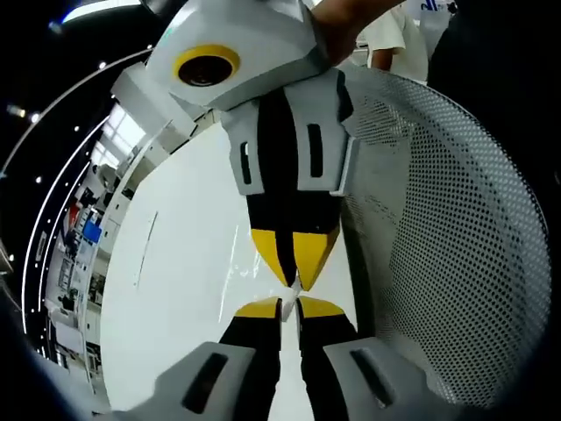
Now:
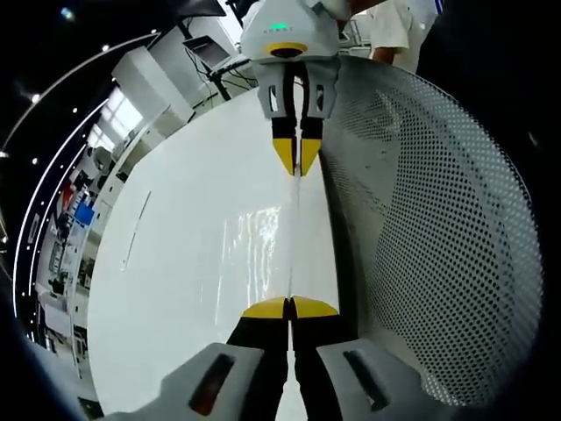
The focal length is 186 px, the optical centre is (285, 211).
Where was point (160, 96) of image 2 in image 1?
[161, 111]
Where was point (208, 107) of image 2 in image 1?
[209, 120]
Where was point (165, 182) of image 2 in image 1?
[173, 199]
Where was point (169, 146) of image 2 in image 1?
[174, 162]
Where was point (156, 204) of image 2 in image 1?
[165, 222]
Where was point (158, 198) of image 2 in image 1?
[167, 216]
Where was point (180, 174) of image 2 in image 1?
[187, 190]
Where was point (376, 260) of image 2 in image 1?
[389, 268]
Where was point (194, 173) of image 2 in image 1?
[201, 189]
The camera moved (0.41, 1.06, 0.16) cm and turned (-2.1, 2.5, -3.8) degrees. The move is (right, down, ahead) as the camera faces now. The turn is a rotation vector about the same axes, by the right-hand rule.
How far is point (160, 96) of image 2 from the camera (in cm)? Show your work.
Match in image 1: (161, 111)
Lens distortion: too large to triangulate
Depth ≈ 263.9 cm
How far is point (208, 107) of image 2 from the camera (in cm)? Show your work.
Match in image 1: (209, 120)
Lens distortion: too large to triangulate
Depth ≈ 341.0 cm
